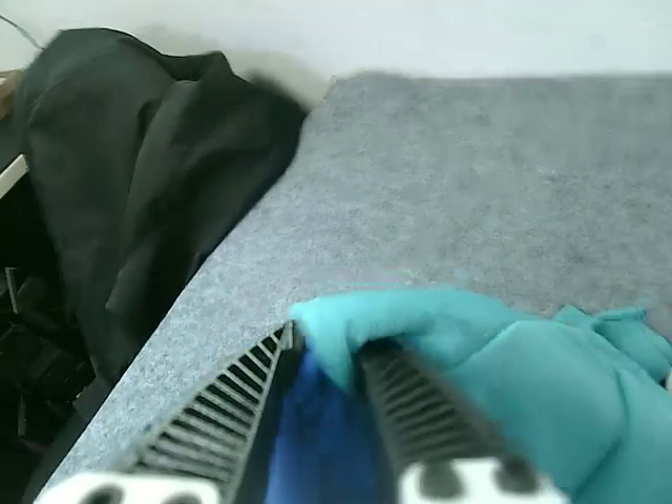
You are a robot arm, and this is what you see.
Query: Would pixel <135, 134> be farther from the viewpoint than pixel <88, 332>?
Result: No.
Query: Estimate depth: pixel <96, 169>.
Result: Around 22.7 inches.
Query: depth from camera for pixel <656, 130>
Result: Around 13.9 inches.
Query: Let me know the depth of pixel <444, 55>.
Result: Around 18.5 inches.
Query: From where this photo was taken, how far away is pixel <106, 107>?
Result: Around 21.1 inches.
Query: Find the depth of pixel <257, 46>.
Result: Around 23.0 inches.
